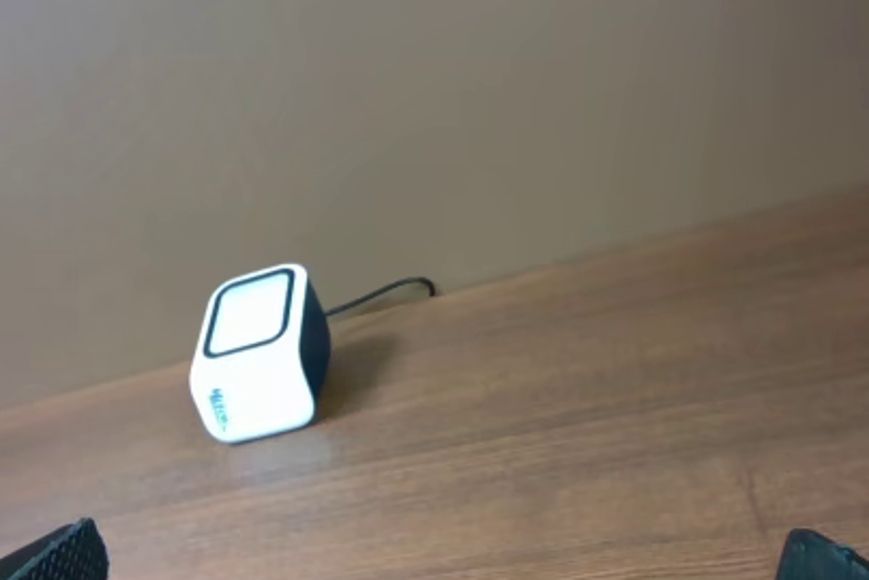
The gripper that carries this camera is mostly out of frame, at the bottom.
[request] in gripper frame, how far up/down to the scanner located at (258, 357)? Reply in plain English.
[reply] The gripper's vertical error to the scanner located at (258, 357), expressed in its own frame, is 17.1 cm down.
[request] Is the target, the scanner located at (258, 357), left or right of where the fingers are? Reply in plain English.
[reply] Relative to the end effector, the scanner located at (258, 357) falls on the left.
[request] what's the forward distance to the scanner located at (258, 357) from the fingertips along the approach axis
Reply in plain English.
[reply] Along where the gripper points, the separation between its tips and the scanner located at (258, 357) is 36.6 cm.
